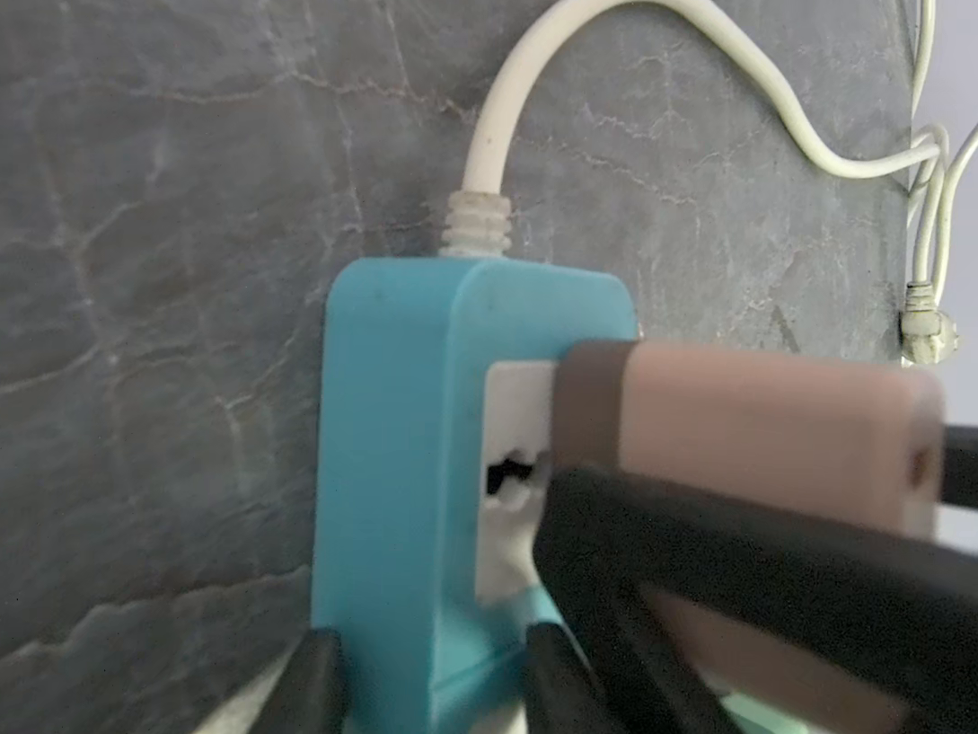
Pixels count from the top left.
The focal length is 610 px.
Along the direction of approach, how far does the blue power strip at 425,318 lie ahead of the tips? About 0.016 metres, forward only.
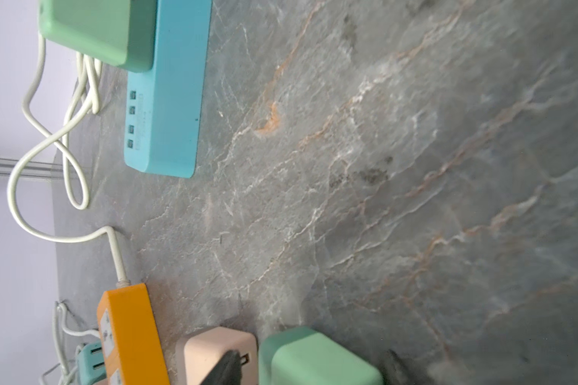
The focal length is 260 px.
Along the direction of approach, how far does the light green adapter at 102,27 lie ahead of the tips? About 0.098 metres, forward only.
